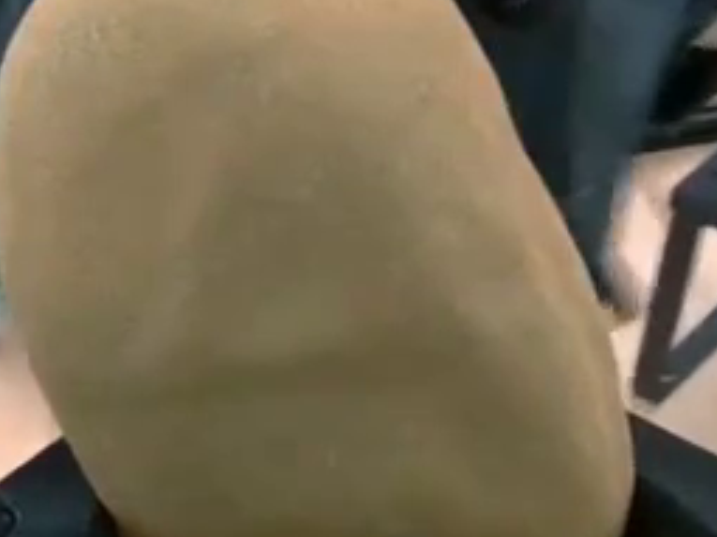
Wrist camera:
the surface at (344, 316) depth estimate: 67 mm.
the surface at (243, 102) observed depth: 63 mm.
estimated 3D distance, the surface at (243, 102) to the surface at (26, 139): 17 mm.
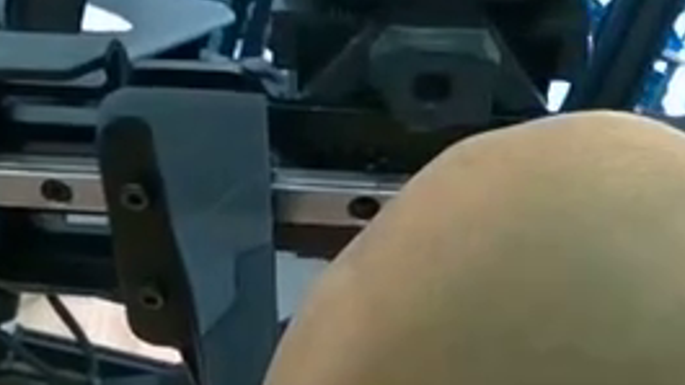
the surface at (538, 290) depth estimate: 72 mm.
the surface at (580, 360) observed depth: 71 mm.
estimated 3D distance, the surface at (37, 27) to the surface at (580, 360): 515 mm.
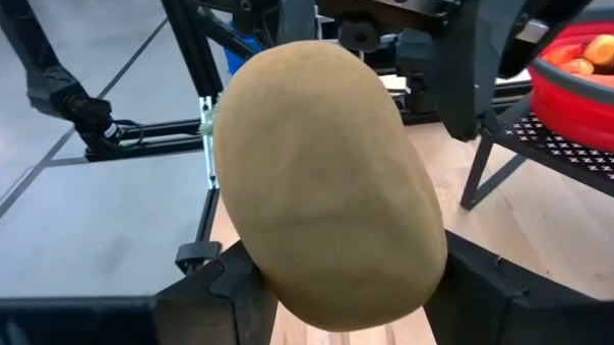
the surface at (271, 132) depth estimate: 67 mm.
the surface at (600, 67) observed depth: 307 mm.
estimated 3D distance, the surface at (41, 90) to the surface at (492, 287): 662 mm.
